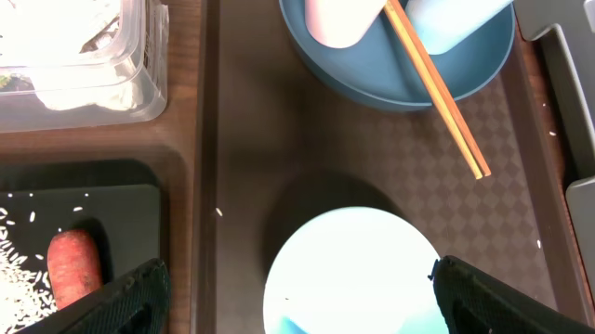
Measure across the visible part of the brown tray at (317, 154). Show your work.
Real size ≈ 30.8 cm
Edge pixels: (202, 166), (551, 166)
Size in the image = 551 - 202 = 349 px
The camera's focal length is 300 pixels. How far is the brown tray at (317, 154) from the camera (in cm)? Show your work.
Depth = focal length · real size / size in the image = 300 · 30.8 / 349 = 26.5 cm
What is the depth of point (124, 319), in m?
0.079
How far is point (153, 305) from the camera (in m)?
0.093
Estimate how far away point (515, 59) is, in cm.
29.6
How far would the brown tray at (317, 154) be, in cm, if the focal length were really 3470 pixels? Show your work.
Depth = focal length · real size / size in the image = 3470 · 30.8 / 349 = 306.2 cm
